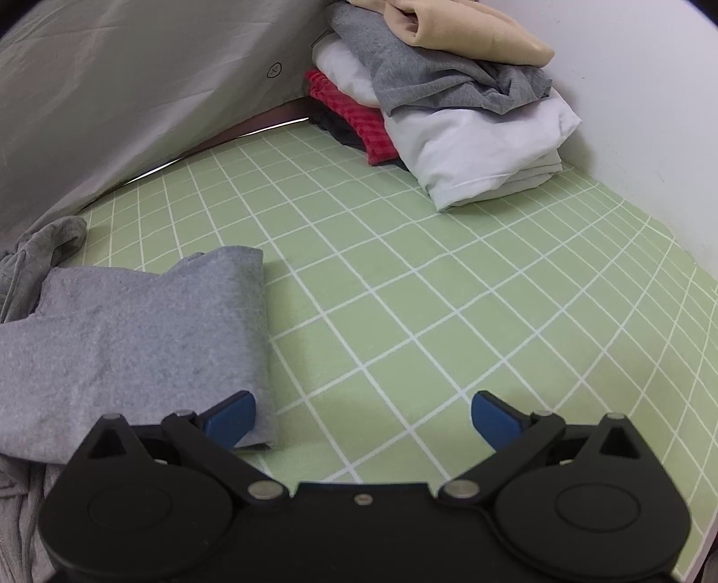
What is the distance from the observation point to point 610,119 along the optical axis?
0.30 meters

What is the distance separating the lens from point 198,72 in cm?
29.2

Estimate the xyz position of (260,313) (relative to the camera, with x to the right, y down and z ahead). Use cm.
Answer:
(-6.8, 0.1, 20.6)

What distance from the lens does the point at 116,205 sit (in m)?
0.33

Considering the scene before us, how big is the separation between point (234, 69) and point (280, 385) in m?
0.38

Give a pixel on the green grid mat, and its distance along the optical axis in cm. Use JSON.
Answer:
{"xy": [426, 292], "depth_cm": 23.3}

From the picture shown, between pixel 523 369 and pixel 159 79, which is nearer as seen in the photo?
pixel 523 369

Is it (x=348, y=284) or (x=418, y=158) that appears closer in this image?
(x=348, y=284)

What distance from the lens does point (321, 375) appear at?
19.1cm

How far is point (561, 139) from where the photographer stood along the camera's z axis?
28.6 centimetres

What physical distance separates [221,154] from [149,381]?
33.7cm

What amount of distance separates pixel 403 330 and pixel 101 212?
1.343ft

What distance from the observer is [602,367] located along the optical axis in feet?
0.63

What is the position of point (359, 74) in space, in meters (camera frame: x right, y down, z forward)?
(-0.009, -0.264, 0.304)

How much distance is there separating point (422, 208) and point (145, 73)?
1.198 feet

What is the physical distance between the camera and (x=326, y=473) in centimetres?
15.5

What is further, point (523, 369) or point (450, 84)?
point (450, 84)

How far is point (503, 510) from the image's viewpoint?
47mm
